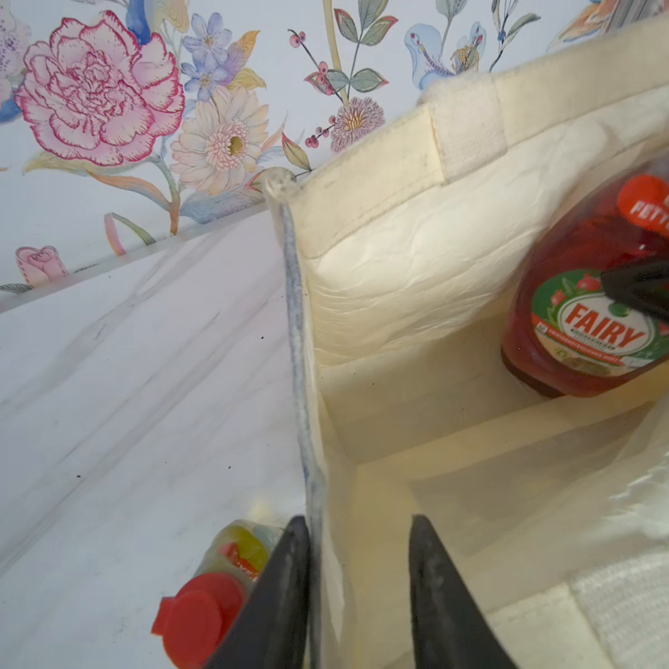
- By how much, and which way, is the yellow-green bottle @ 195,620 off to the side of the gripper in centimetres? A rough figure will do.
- Left: 6 centimeters
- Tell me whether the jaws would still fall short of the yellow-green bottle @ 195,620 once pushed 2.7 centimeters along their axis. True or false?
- False
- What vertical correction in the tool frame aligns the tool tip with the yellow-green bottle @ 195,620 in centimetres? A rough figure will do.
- Down: 6 centimeters
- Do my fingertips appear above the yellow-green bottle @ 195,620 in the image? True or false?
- True
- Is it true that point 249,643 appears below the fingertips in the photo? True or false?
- True
